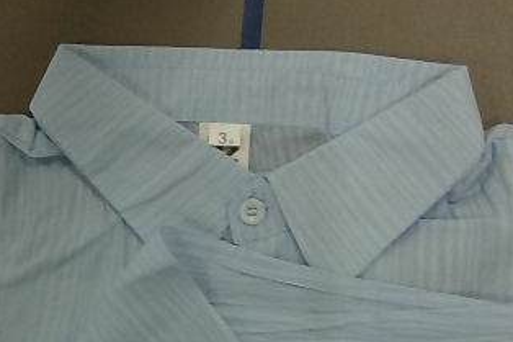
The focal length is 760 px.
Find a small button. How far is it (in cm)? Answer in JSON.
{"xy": [252, 210], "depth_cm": 35.3}
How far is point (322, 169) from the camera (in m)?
0.356
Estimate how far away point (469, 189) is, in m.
0.345
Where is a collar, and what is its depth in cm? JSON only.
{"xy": [401, 125], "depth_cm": 35.4}
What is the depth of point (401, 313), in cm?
33.4
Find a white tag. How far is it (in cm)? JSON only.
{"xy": [227, 136], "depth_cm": 36.5}
